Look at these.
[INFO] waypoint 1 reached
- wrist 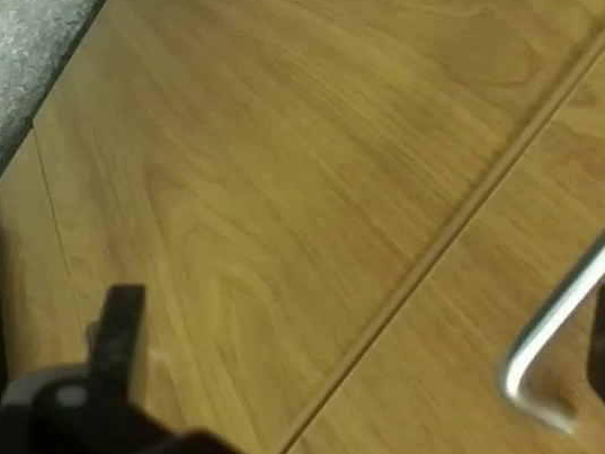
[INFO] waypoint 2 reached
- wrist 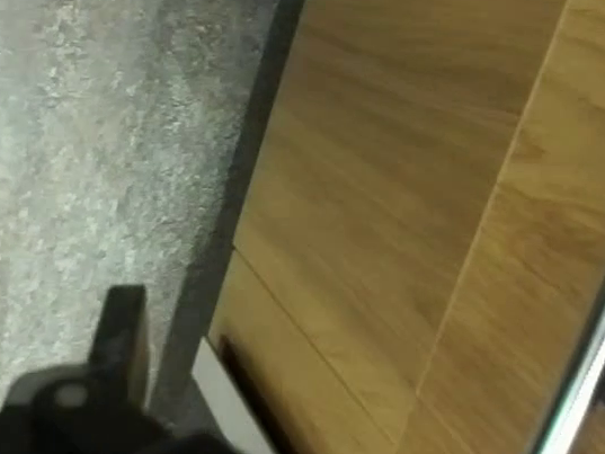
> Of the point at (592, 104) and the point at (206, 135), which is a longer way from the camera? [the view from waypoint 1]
The point at (206, 135).
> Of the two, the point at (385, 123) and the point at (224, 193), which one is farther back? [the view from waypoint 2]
The point at (224, 193).
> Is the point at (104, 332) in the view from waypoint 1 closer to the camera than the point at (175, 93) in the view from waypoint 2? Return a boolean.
True
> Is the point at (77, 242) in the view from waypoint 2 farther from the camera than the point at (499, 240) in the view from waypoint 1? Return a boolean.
True
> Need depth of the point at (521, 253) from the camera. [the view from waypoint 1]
Approximately 0.264 m.
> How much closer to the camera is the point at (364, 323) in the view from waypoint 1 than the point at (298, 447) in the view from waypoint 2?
0.370 m.
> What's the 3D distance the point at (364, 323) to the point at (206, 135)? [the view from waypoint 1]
Approximately 0.200 m.
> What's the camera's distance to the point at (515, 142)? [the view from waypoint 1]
Approximately 0.291 m.
